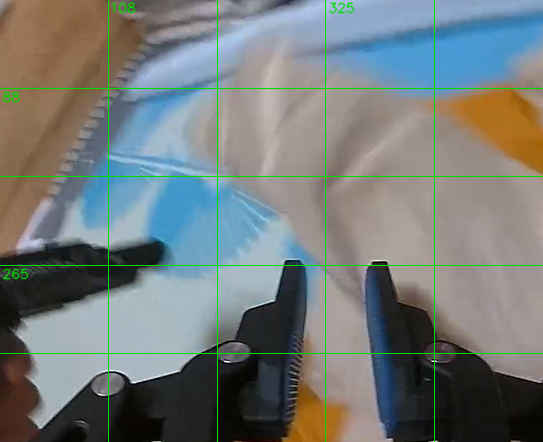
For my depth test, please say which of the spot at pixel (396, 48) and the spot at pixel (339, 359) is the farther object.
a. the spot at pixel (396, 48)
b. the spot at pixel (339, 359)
a
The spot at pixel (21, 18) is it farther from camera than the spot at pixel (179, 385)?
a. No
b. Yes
b
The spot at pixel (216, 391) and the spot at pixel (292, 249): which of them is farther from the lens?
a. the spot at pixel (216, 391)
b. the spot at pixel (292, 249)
b
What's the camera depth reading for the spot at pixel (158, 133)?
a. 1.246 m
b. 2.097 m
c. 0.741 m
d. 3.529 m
c
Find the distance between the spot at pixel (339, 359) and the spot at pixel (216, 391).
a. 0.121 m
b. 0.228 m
b
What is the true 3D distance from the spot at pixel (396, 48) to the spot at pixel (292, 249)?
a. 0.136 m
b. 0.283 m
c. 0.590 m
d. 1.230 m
b
